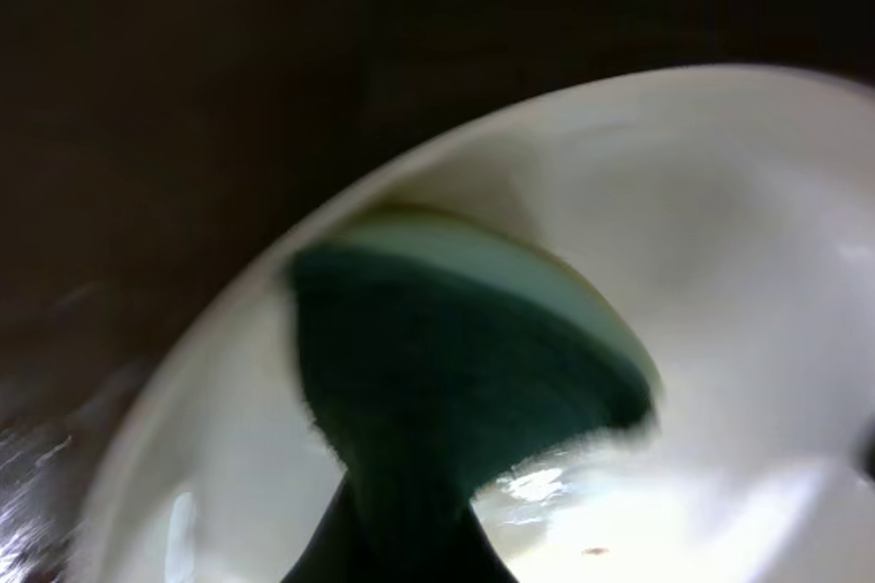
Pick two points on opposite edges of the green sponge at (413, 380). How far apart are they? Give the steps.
Physical size ≈ 5.4 cm
Edge pixels: (330, 444), (563, 265)
Size in the image = √((563 − 330)² + (444 − 265)²) = 294 px
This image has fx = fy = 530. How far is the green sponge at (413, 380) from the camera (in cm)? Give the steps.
Depth = focal length × physical size ÷ size in the image = 530 × 5.4 ÷ 294 = 9.7 cm
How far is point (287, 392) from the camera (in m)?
0.094
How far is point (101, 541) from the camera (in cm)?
9.7
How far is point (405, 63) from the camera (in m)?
0.081
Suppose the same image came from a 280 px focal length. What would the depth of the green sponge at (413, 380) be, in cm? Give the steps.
Depth = focal length × physical size ÷ size in the image = 280 × 5.4 ÷ 294 = 5.1 cm
